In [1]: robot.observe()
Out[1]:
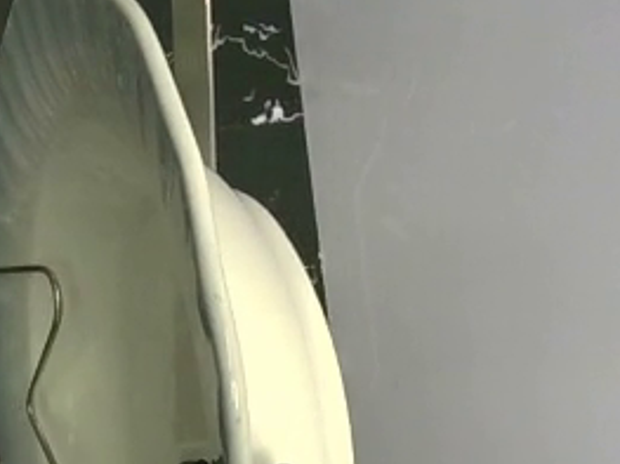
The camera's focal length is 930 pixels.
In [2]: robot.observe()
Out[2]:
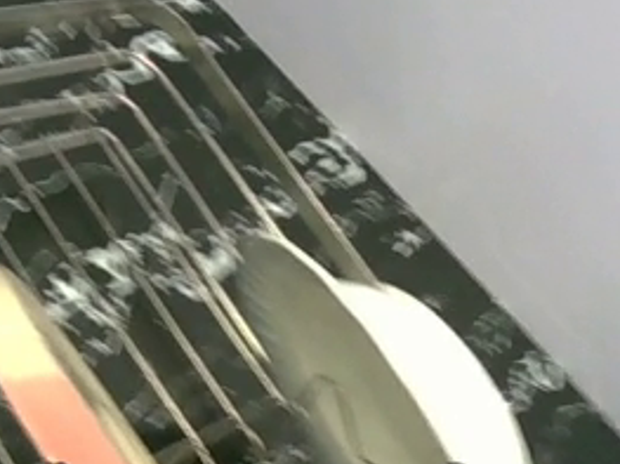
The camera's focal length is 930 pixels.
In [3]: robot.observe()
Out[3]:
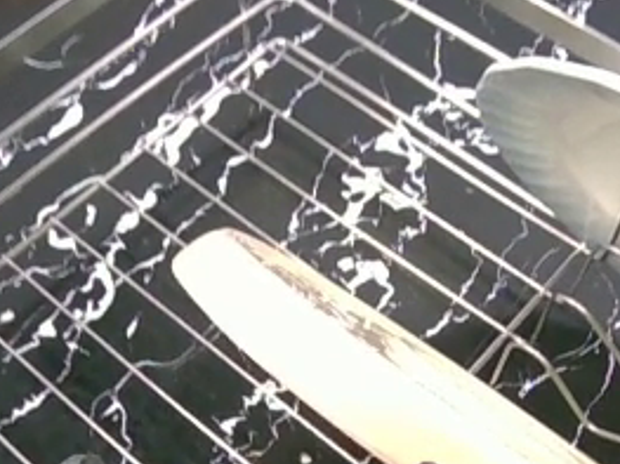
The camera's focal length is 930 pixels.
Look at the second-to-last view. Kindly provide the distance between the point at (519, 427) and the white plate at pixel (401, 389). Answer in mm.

roughly 326 mm

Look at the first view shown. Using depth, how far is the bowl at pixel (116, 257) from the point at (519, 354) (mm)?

roughly 296 mm

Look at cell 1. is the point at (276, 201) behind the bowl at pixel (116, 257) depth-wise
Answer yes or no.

yes

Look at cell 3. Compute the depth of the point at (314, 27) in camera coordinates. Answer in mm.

roughly 548 mm

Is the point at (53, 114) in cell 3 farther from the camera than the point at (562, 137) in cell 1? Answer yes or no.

yes

